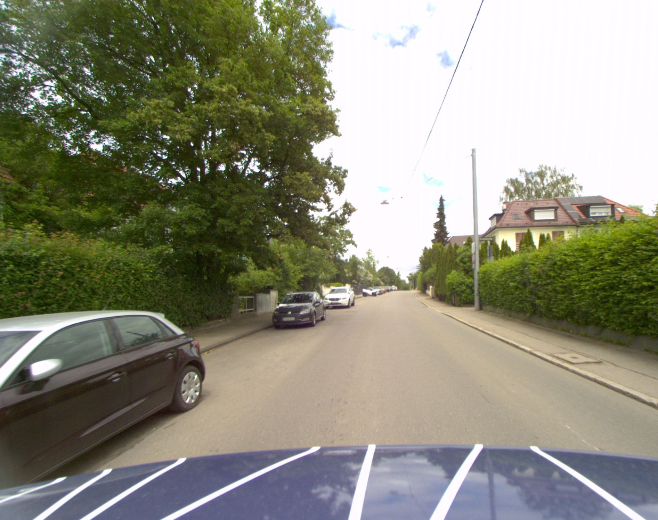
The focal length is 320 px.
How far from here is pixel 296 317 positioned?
1233cm

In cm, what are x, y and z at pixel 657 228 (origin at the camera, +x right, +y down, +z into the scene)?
(649, -66, 545)

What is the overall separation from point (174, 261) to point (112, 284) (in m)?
2.54

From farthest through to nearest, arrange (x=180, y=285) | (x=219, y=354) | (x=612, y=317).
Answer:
(x=180, y=285) → (x=219, y=354) → (x=612, y=317)

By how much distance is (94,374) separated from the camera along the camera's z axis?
11.0ft

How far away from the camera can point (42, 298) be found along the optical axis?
6446 mm

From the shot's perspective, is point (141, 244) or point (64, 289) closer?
point (64, 289)

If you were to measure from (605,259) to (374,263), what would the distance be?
70052 millimetres

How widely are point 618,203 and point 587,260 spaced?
37089 mm

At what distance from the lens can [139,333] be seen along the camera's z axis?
401 centimetres

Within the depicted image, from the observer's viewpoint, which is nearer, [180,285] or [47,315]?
[47,315]

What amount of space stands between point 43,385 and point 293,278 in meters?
22.7

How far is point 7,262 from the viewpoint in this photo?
19.7 feet

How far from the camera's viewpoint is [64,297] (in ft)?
22.5

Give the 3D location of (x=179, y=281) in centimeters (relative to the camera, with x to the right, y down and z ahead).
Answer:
(-432, 69, 1013)

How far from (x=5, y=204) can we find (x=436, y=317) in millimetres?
15498

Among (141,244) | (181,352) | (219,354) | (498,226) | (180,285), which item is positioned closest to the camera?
(181,352)

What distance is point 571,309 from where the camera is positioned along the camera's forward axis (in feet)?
24.8

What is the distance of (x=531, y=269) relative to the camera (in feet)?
32.8

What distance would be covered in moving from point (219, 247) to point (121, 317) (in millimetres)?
3806

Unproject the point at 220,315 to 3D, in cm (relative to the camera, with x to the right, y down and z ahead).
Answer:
(-418, 227, 1326)

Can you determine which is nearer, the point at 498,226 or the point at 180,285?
the point at 180,285

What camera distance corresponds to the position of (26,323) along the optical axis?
20.5ft
